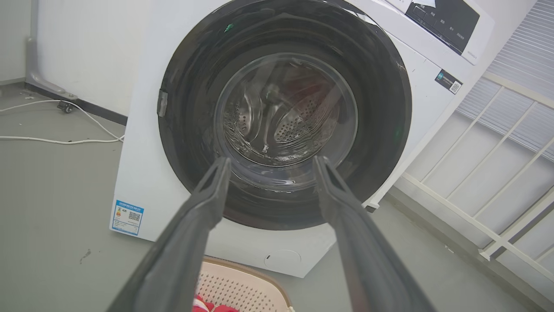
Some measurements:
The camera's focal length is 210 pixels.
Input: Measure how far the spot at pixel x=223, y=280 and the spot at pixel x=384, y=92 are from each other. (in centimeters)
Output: 56.3 centimeters
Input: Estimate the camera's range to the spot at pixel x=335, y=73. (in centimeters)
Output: It's 40.7 centimeters away.
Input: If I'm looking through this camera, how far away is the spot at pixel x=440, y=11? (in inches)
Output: It's about 15.1 inches away.
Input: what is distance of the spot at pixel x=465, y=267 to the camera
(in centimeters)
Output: I'd say 133.0 centimeters.
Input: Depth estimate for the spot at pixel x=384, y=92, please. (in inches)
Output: The spot at pixel x=384, y=92 sits about 15.6 inches away.
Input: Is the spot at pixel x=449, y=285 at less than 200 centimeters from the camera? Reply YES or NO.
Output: YES
